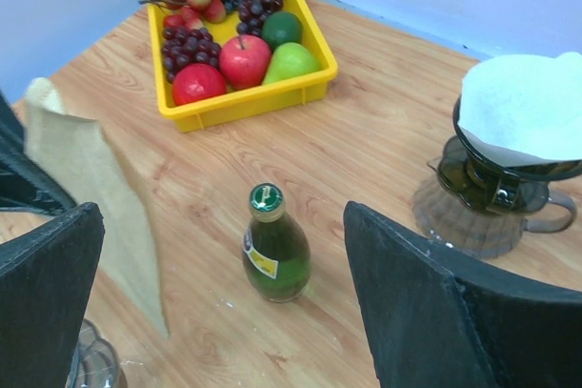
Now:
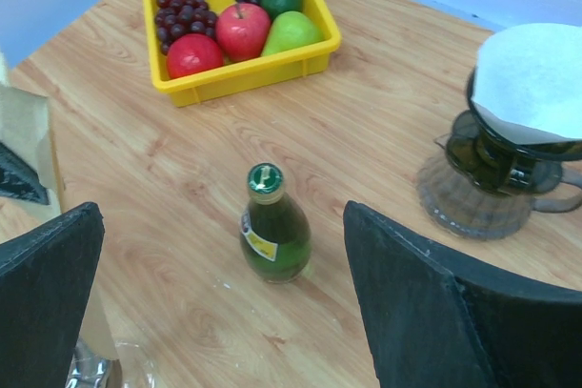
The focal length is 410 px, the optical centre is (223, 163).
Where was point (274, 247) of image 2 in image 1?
[275, 264]
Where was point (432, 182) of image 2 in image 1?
[427, 204]
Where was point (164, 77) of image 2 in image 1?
[170, 104]
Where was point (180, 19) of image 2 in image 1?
[185, 50]
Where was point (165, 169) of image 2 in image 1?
[170, 191]
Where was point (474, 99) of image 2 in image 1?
[460, 124]
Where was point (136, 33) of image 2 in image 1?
[143, 63]
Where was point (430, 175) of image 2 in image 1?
[424, 197]
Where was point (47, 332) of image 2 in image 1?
on the gripper
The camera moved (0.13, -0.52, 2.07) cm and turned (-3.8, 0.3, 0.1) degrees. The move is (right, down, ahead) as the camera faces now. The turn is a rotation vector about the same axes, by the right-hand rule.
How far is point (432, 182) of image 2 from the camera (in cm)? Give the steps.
Same point in image 1: (427, 204)
Lens distortion: small
Corrected for the turn = (427, 204) rotated by (3.8, -0.3, -0.1) degrees = (423, 176)
Parallax in x = 423 - 432 = -9 px, too small to triangulate
Estimated depth ≈ 41.9 cm
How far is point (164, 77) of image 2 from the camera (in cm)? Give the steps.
Same point in image 1: (170, 104)
Lens distortion: small
Corrected for the turn = (170, 104) rotated by (3.8, -0.3, -0.1) degrees = (167, 76)
Parallax in x = 167 - 164 = 3 px, too small to triangulate
Estimated depth ≈ 54.2 cm
